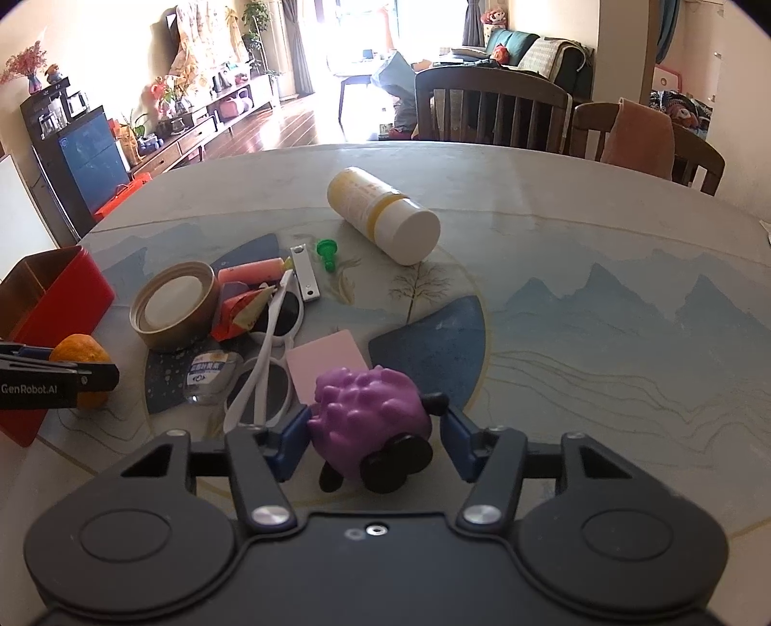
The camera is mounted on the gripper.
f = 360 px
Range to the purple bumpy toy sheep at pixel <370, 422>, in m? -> 0.122
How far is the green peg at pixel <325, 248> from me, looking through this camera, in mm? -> 275
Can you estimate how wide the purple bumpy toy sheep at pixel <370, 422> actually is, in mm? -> 45
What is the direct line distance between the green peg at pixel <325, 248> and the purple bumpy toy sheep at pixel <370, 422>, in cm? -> 18.4
